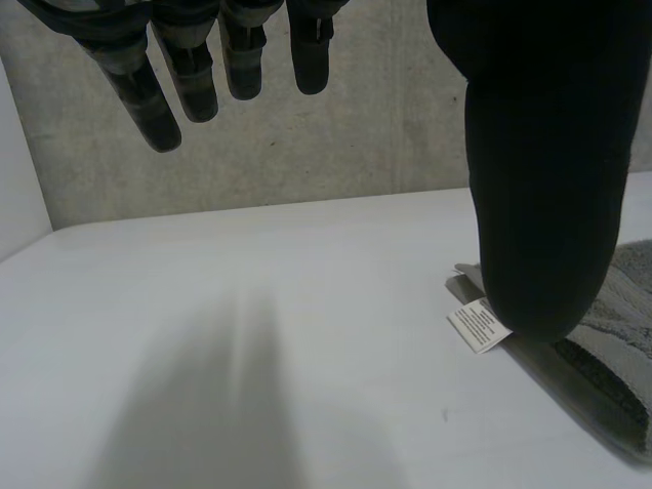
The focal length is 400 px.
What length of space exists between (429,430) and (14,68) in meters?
0.70

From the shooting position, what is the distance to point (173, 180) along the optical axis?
645 millimetres

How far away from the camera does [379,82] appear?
2.117ft

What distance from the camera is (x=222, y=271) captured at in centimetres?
41.3

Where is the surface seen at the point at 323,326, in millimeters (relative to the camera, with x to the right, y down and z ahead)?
(-2, 62, 305)

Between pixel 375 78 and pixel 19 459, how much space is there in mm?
625

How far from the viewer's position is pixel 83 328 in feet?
1.03

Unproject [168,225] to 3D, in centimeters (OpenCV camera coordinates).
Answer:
(-23.4, -2.9, 59.7)

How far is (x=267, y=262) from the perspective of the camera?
0.43m

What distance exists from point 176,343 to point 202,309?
52mm

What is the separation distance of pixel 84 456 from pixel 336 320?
0.591 ft

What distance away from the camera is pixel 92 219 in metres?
0.64

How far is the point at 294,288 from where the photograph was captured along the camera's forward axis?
372mm

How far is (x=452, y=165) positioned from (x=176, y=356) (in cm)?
58.5

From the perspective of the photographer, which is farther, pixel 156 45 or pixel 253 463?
pixel 156 45

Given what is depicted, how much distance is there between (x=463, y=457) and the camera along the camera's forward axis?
0.19 metres

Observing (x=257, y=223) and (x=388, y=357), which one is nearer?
(x=388, y=357)

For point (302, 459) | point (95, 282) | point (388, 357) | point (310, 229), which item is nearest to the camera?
point (302, 459)

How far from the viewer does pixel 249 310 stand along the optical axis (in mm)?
332

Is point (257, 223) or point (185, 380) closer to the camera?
point (185, 380)

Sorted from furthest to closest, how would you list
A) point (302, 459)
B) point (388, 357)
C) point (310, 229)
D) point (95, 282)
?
1. point (310, 229)
2. point (95, 282)
3. point (388, 357)
4. point (302, 459)

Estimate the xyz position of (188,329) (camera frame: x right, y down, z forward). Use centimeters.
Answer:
(-10.5, 6.5, 30.5)

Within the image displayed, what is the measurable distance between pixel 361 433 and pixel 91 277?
34.6 cm
